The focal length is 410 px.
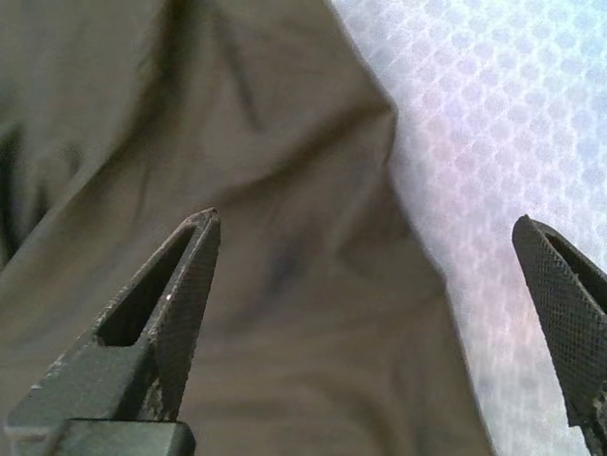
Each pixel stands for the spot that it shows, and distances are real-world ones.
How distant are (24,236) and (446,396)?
0.182m

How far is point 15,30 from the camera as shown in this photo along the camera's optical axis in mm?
174

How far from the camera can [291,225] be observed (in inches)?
6.19

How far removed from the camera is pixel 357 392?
0.502 ft

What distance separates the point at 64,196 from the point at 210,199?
59 millimetres

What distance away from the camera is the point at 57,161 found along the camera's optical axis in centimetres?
17.4

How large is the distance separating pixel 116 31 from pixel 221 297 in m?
0.111

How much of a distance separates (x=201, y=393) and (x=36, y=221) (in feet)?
0.324

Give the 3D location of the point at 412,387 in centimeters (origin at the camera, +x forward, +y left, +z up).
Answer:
(15.2, -4.1, -6.1)

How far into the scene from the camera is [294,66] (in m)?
0.152

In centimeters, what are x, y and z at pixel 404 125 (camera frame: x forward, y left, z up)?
(14.6, -3.7, 3.7)

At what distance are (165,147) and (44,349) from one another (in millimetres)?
96

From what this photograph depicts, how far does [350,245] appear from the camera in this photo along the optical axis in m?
0.151

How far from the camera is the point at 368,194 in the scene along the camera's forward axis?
0.146m

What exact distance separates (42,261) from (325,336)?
116 millimetres

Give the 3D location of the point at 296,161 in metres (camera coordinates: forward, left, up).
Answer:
(0.152, 0.003, 0.025)

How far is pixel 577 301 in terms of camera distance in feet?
0.268

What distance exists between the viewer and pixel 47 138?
0.175 metres
